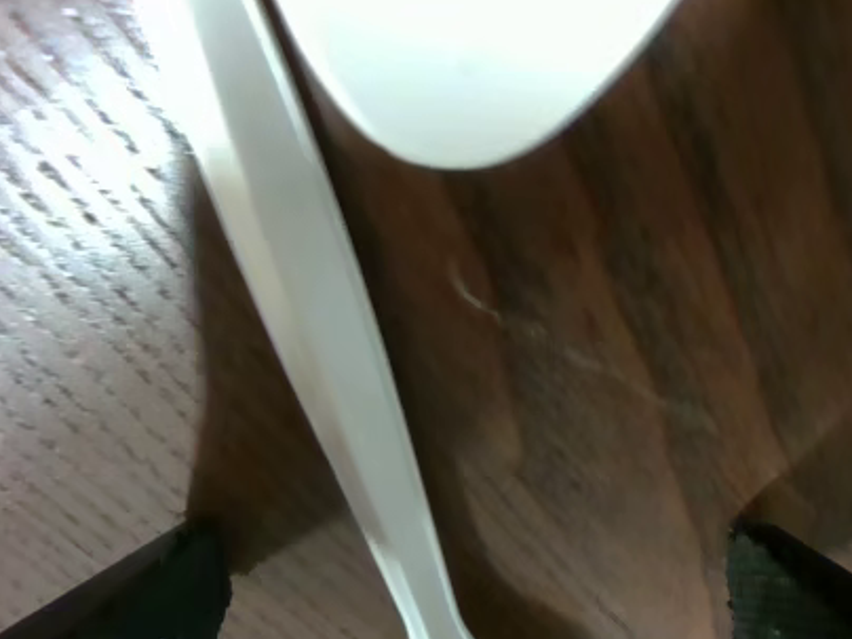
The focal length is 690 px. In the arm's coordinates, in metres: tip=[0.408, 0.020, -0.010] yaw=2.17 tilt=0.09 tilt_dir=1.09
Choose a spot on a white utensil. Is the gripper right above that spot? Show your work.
White utensil: at (222, 66)
Going straight down, the gripper lands at: (461, 545)
Offset right in the picture ~ -0.022 m
Offset up in the picture ~ 0.066 m
Picture right, in the arm's axes = (cos(yaw), sin(yaw)) = (cos(2.17), sin(2.17)) = (-0.564, 0.826)
Picture up, in the arm's axes = (-sin(yaw), cos(yaw)) = (-0.826, -0.564)
Move = offset right * picture right + offset up * picture up = -0.022 * (-0.564, 0.826) + 0.066 * (-0.826, -0.564) = (-0.042, -0.055) m
Goal = tip + move = (0.408, 0.020) + (-0.042, -0.055) = (0.366, -0.035) m
Distance to move = sqrt((-0.042)**2 + (-0.055)**2) = 0.069 m
Lined up (within 0.02 m)? 0.069 >= 0.02, so no
